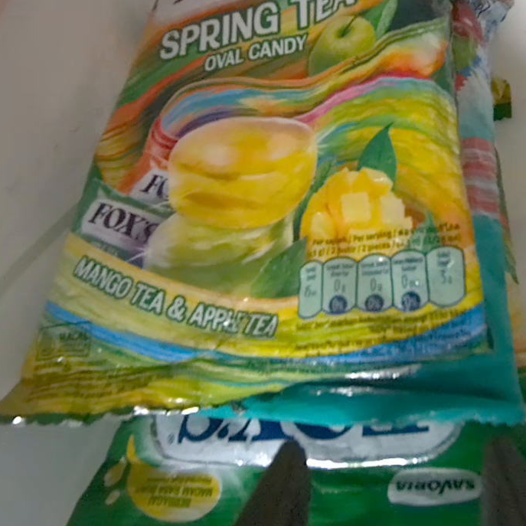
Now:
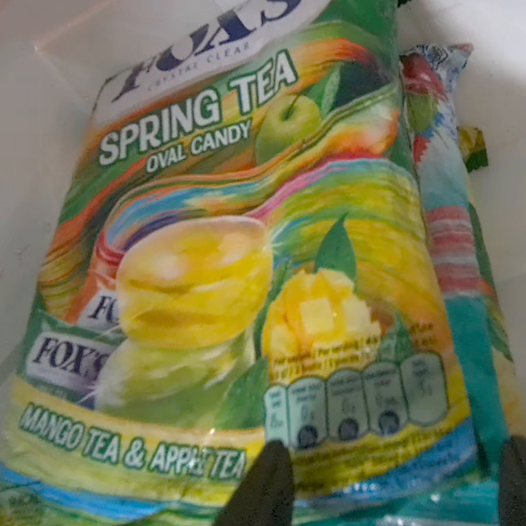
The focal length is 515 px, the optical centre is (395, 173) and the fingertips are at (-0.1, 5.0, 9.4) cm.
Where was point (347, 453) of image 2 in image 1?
[371, 321]
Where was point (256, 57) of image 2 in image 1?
out of view
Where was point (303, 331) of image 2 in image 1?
[342, 219]
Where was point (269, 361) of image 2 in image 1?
[307, 242]
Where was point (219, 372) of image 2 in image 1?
[257, 250]
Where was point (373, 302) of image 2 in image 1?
[408, 201]
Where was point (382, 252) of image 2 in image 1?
[421, 159]
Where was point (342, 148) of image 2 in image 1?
[393, 66]
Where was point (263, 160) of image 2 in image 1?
[316, 71]
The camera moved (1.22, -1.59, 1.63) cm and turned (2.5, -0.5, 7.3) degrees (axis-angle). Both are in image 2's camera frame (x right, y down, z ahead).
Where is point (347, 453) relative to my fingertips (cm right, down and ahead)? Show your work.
Same point in image 1: (371, 321)
Lens distortion: small
Without the rotation = (371, 321) rotated by (-2.5, 0.5, -7.3) degrees = (396, 347)
Parallax in y = 347 - 453 = -106 px
Pixels from centre = 347 - 173 = 174 px
Depth = (focal length * move down - pixels from centre * move ahead) / parallax = (515 * (-1.59) - 174 * 1.63) / (-106) = (-818.85 - 283.62) / (-106) = -1102.47 / (-106) = 10.4 cm
Right of the camera: about -1.0 cm
Down from the camera: about 5.3 cm
From the fingertips = (right, down, depth) - fingertips = (-1.0, 5.3, 10.4) - (-0.1, 5.0, 9.4) = (-0.9, 0.3, 1.0) cm
Between the fingers? maybe
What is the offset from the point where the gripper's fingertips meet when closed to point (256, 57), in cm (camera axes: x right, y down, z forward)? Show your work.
Same point in image 1: out of view, so can't triangulate
Depth: about 16.1 cm
Right of the camera: about -4.4 cm
Down from the camera: about -3.4 cm
From the fingertips = (right, down, depth) - fingertips = (-4.4, -3.4, 16.1) - (-0.1, 5.0, 9.4) = (-4.3, -8.4, 6.7) cm
Between the fingers? no
